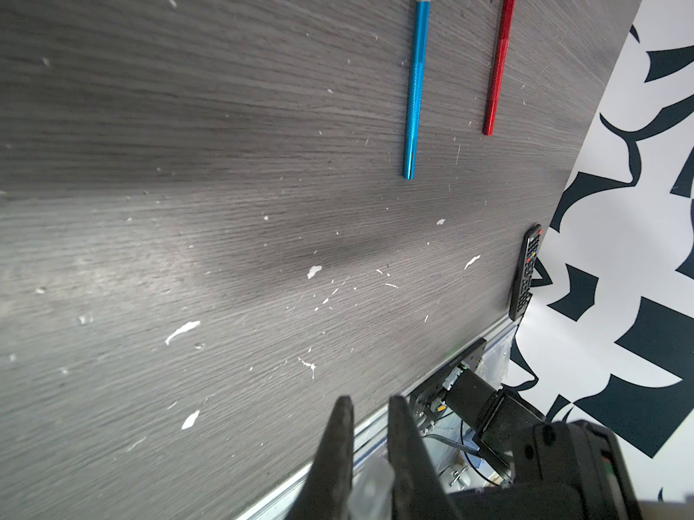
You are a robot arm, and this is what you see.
Prompt: Taking depth into account, what's the distance between the blue-handled knife located at (413, 89) and the point at (438, 50)? Give it in cm.
Response: about 3.1 centimetres

Prompt: Checking: how far is the point at (429, 69) from the point at (82, 71)? Give it in cm.
Response: about 16.8 centimetres

Prompt: How far does the point at (461, 145) sit from the point at (692, 303)? Give it in cm.
Response: about 52.4 centimetres

Prompt: Is the blue-handled knife located at (413, 89) more in the foreground than the point at (402, 422)?
Response: no

